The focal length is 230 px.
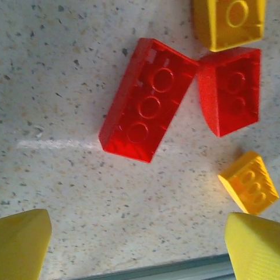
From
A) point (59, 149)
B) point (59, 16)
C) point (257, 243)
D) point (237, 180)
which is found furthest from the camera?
point (237, 180)

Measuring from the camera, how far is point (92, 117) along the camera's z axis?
0.140 meters

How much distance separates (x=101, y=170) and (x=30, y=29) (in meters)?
0.095

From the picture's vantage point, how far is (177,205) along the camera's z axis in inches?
7.83

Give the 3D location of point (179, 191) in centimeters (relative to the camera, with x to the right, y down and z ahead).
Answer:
(3.3, 4.3, 19.2)

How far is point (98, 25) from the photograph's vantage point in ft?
0.391

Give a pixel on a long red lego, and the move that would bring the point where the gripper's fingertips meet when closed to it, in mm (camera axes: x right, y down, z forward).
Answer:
[149,99], offset (6, -56, 30)

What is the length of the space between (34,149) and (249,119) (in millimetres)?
138

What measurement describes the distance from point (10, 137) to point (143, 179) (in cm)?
9.5

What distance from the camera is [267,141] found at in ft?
0.655

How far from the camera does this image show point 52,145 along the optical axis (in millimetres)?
140

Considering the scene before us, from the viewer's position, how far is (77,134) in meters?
0.142

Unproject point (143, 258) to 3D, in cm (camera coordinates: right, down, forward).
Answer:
(0.4, 11.4, 21.7)

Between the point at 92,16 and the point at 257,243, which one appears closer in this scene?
the point at 257,243

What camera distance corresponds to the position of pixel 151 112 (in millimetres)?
127

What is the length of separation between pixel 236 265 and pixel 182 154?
0.319 feet

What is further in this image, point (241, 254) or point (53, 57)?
point (53, 57)

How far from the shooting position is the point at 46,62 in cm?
11.9
